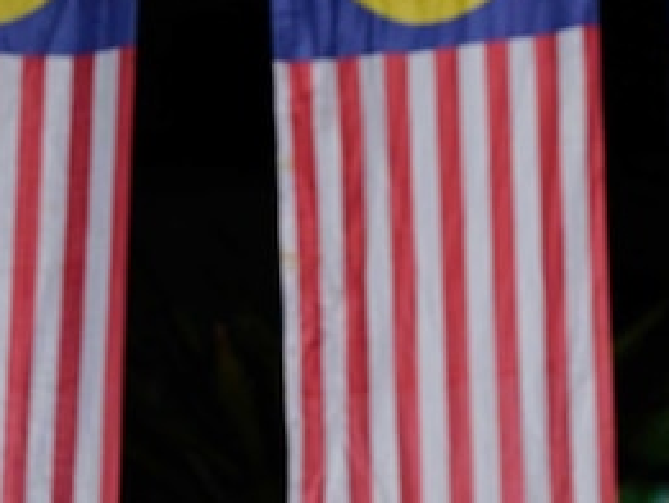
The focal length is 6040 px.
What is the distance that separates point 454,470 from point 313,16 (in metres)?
1.34

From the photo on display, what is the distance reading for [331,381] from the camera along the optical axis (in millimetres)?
16400

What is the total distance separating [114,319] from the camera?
54.3ft

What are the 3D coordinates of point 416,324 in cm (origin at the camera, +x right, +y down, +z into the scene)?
(22, 20, 1641)

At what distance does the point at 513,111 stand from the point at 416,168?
0.31m

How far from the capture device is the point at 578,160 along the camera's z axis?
1644 cm

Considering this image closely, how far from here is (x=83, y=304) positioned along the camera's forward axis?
16.5 metres

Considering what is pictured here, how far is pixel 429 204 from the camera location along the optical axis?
16.5 m

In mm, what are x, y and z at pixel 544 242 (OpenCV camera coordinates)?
(571, -24, 16413)

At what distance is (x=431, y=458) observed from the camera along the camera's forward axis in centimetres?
1632

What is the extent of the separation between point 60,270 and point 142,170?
621 centimetres

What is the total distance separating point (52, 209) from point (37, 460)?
0.70m

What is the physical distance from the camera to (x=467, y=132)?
1647 cm

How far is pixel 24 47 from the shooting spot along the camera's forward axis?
16.6 m

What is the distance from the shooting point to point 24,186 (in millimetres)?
16516

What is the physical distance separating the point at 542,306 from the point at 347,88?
82 cm

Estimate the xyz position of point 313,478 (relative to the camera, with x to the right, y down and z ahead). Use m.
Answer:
(-0.06, 0.61, 16.34)

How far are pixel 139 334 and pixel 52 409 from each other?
3.75 m
